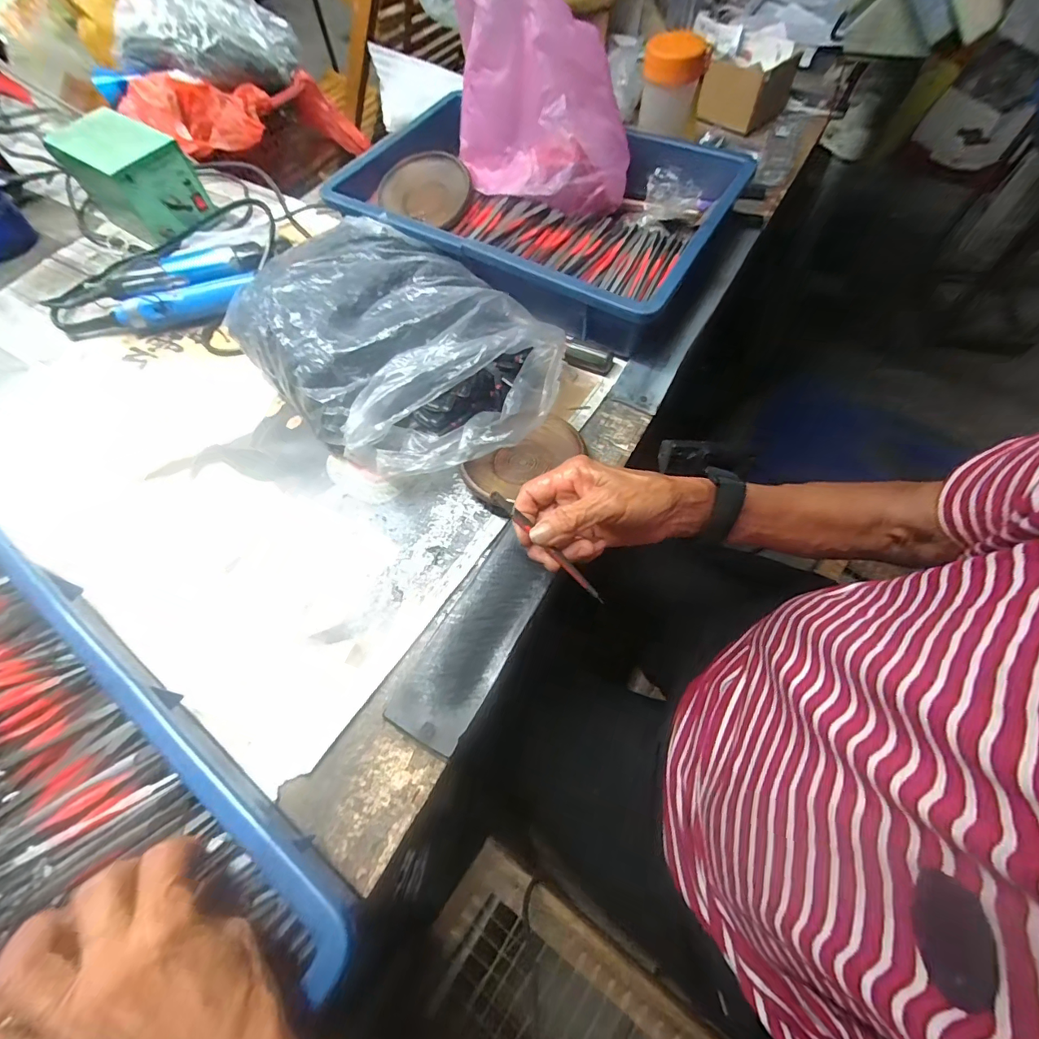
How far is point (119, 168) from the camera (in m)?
0.548
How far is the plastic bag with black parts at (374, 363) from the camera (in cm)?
46.4
